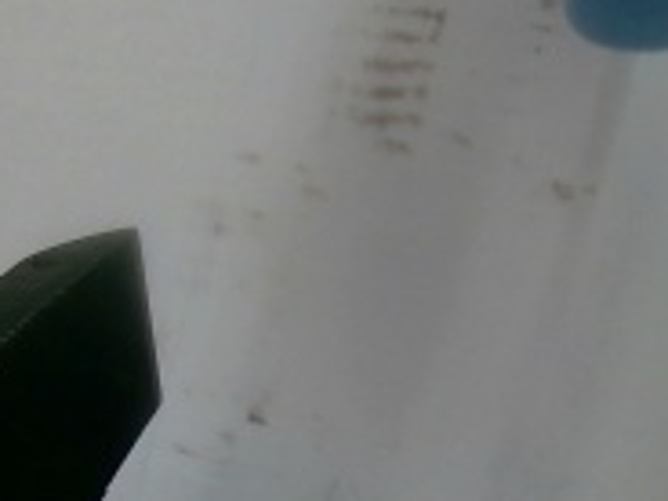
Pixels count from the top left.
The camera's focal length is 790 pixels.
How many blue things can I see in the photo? There is one blue thing in view.
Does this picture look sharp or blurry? Blurry
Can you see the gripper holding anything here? No, nothing can be seen in the gripper's grasp.
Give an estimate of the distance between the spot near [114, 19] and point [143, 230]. 96 mm
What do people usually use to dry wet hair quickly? A hair dryer
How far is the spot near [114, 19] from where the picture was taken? 357 mm
